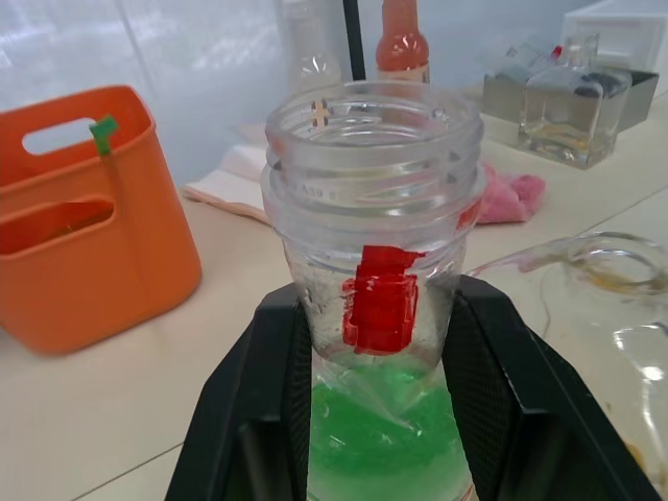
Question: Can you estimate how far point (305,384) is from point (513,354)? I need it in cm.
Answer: 3.6

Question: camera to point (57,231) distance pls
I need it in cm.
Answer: 27.2

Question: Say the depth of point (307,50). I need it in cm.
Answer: 42.0

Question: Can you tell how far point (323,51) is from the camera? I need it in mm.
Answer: 426

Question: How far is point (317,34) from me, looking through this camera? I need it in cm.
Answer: 41.4

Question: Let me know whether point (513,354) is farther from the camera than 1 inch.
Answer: Yep

